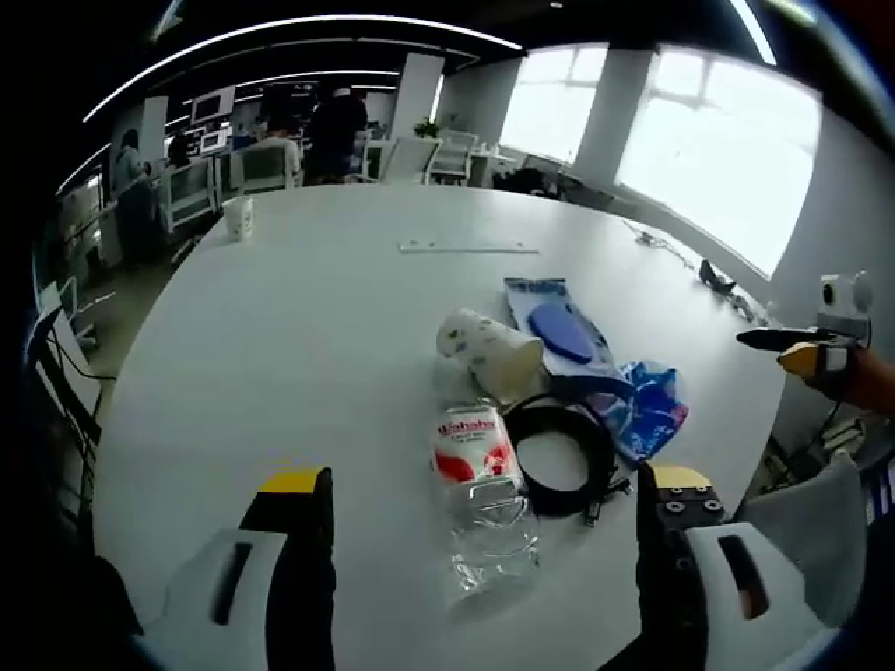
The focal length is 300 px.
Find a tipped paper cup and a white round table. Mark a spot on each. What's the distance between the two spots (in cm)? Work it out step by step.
Tipped paper cup: pixel (487, 352), depth: about 24.5 cm
White round table: pixel (308, 322), depth: about 30.0 cm
Gap in the image plane: about 20.3 cm
Depth gap = 30.0 - 24.5 = 5.5 cm
Distance = sqrt(gap in the image plane^2 + depth gap^2) = sqrt(20.3^2 + 5.5^2) = 21.0 cm
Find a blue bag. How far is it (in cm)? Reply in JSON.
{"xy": [646, 406], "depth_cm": 28.4}
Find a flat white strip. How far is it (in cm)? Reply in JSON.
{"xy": [469, 248], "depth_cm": 53.1}
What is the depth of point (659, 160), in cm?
180.2
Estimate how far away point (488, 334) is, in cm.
25.0
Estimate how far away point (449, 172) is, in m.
2.858
